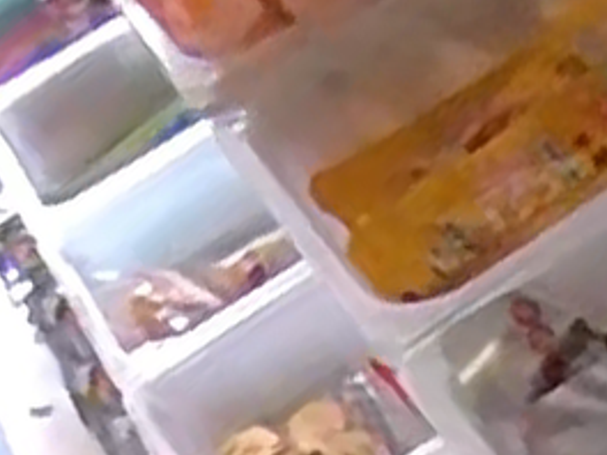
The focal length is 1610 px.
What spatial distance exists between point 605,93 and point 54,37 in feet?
2.380

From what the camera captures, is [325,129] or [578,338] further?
[325,129]

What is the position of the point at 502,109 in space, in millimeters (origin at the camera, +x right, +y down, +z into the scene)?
(87, -52, 706)

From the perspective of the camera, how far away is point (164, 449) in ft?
3.347

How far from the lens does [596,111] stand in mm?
674

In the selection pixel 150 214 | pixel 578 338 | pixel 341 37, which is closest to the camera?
pixel 578 338

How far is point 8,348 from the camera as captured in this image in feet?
5.722

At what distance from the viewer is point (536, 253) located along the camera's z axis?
22.81 inches

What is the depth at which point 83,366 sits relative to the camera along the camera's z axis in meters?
1.405

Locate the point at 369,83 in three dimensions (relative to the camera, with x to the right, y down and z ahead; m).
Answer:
(0.030, -0.065, 0.734)

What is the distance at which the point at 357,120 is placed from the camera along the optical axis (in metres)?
0.742

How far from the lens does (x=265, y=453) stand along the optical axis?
40.61 inches

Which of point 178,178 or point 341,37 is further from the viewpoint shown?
point 178,178

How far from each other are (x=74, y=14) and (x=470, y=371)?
809 millimetres

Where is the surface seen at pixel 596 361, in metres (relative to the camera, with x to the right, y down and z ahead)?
(0.101, 0.046, 0.549)

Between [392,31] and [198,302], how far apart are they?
417 millimetres

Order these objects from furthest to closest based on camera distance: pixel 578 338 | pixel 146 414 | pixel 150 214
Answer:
pixel 150 214 > pixel 146 414 > pixel 578 338

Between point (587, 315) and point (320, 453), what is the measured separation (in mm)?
492

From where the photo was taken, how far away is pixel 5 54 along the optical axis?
4.479ft

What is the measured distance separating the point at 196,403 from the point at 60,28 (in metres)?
0.411

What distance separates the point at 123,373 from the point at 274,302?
4.89 inches

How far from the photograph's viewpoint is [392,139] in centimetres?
74.2
